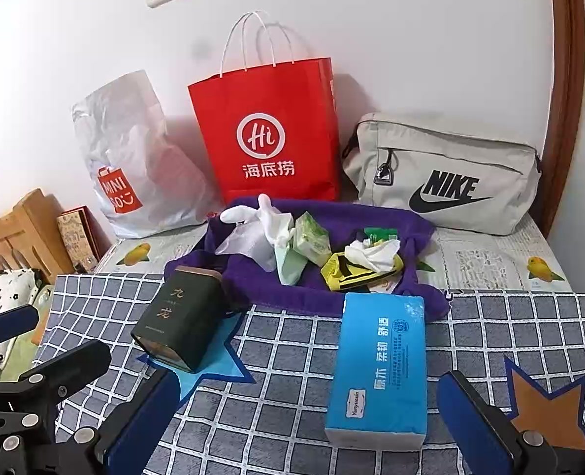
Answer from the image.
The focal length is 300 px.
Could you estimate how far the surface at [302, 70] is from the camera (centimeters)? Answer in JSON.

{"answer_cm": 42.5}

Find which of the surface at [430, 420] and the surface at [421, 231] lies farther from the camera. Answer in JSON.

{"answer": "surface at [421, 231]"}

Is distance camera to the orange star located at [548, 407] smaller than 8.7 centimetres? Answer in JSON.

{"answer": false}

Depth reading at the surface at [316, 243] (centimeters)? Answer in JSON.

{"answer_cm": 42.6}

